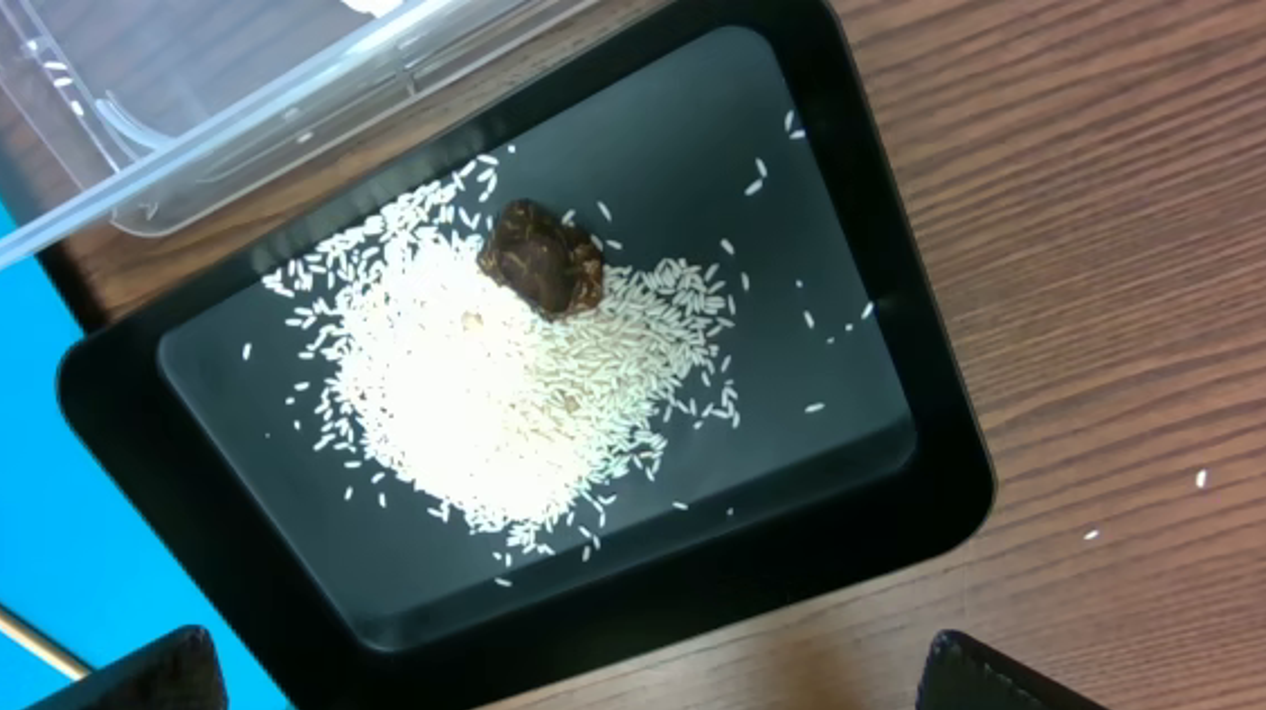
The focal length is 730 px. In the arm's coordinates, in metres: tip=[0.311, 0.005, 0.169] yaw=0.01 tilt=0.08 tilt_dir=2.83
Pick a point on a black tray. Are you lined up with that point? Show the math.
Black tray: at (365, 607)
Where the gripper would land: (607, 306)
Gap right in the picture ≈ -0.103 m
Gap up in the picture ≈ -0.140 m
Picture right, in the arm's axes = (cos(yaw), sin(yaw)) = (cos(0.01), sin(0.01)) = (1.000, 0.010)
Picture up, in the arm's axes = (-sin(yaw), cos(yaw)) = (-0.010, 1.000)
Move = gap right × picture right + gap up × picture up = -0.103 × (1.000, 0.010) + (-0.140) × (-0.010, 1.000) = (-0.102, -0.141) m
Goal = tip + move = (0.311, 0.005) + (-0.102, -0.141) = (0.209, -0.136) m
Length of the move = √((-0.102)² + (-0.141)²) = 0.174 m
Lined up (within 0.02 m)? 0.174 ≥ 0.02, so no
